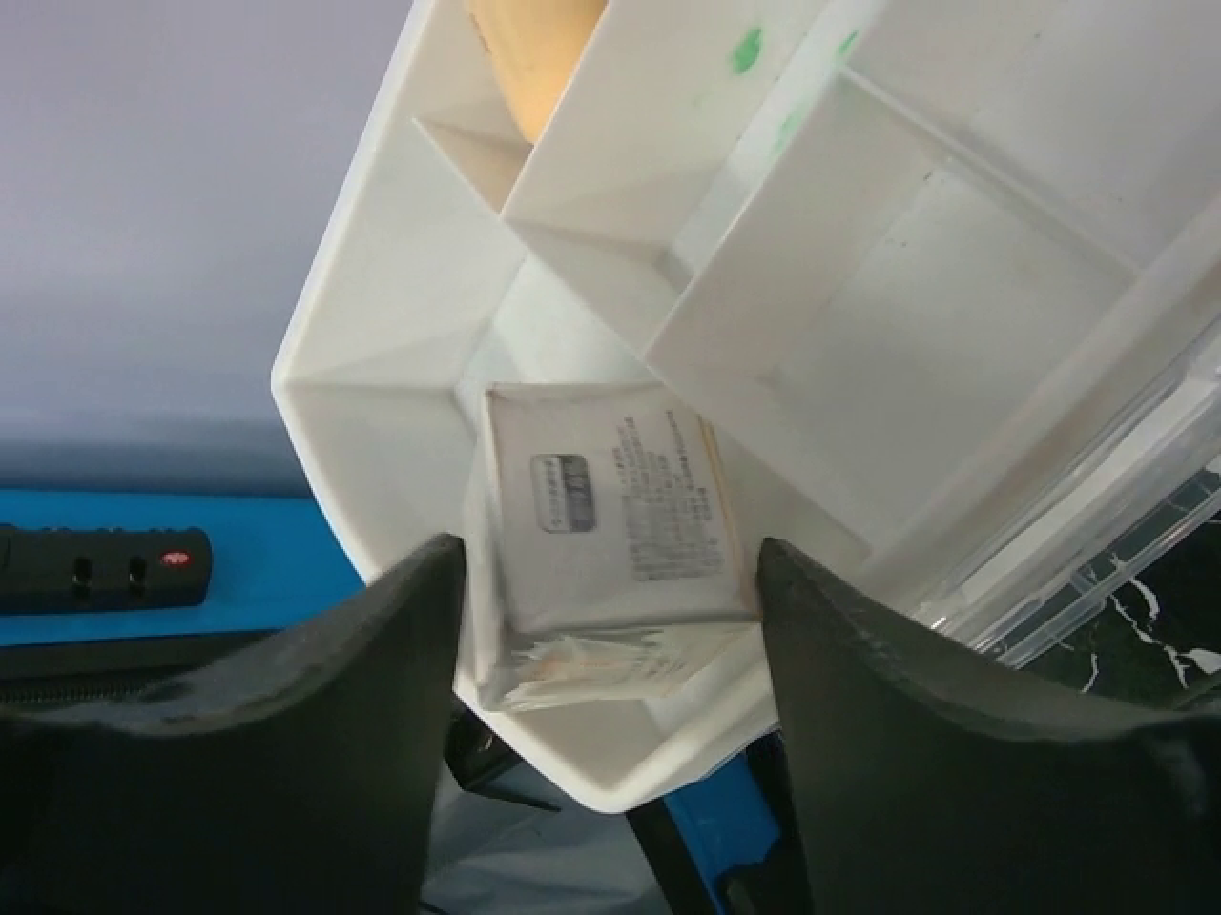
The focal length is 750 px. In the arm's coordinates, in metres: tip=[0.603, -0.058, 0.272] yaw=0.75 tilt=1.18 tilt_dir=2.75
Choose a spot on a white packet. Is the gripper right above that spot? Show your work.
White packet: at (601, 500)
Going straight down, the gripper lands at: (609, 562)
Gap right in the image ≈ 0.004 m
Gap up in the image ≈ 0.011 m
Image right, in the arm's axes = (cos(yaw), sin(yaw)) = (cos(0.75), sin(0.75)) = (0.732, 0.682)
Image up, in the arm's axes = (-sin(yaw), cos(yaw)) = (-0.682, 0.732)
Move = gap right · image right + gap up · image up = 0.004 · (0.732, 0.682) + 0.011 · (-0.682, 0.732) = (-0.005, 0.011) m
Target = tip + move = (0.603, -0.058) + (-0.005, 0.011) = (0.598, -0.047) m
Length of the move = √((-0.005)² + 0.011²) = 0.012 m
Lined up (within 0.02 m)? 0.012 < 0.02, so yes
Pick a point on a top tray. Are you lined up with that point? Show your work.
Top tray: at (382, 380)
Going straight down, the gripper lands at: (609, 562)
Gap right in the image ≈ -0.122 m
Gap up in the image ≈ 0.061 m
Image right, in the arm's axes = (cos(yaw), sin(yaw)) = (cos(0.75), sin(0.75)) = (0.732, 0.682)
Image up, in the arm's axes = (-sin(yaw), cos(yaw)) = (-0.682, 0.732)
Move = gap right · image right + gap up · image up = -0.122 · (0.732, 0.682) + 0.061 · (-0.682, 0.732) = (-0.131, -0.039) m
Target = tip + move = (0.603, -0.058) + (-0.131, -0.039) = (0.472, -0.097) m
Length of the move = √((-0.131)² + (-0.039)²) = 0.137 m
Lined up (within 0.02 m)? 0.137 ≥ 0.02, so no
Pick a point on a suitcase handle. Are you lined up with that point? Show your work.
Suitcase handle: at (96, 567)
Going straight down, the gripper lands at: (609, 562)
Gap right in the image ≈ -0.205 m
Gap up in the image ≈ 0.000 m
Image right, in the arm's axes = (cos(yaw), sin(yaw)) = (cos(0.75), sin(0.75)) = (0.732, 0.682)
Image up, in the arm's axes = (-sin(yaw), cos(yaw)) = (-0.682, 0.732)
Move = gap right · image right + gap up · image up = -0.205 · (0.732, 0.682) + 0.000 · (-0.682, 0.732) = (-0.150, -0.140) m
Target = tip + move = (0.603, -0.058) + (-0.150, -0.140) = (0.453, -0.198) m
Length of the move = √((-0.150)² + (-0.140)²) = 0.205 m
Lined up (within 0.02 m)? 0.205 ≥ 0.02, so no
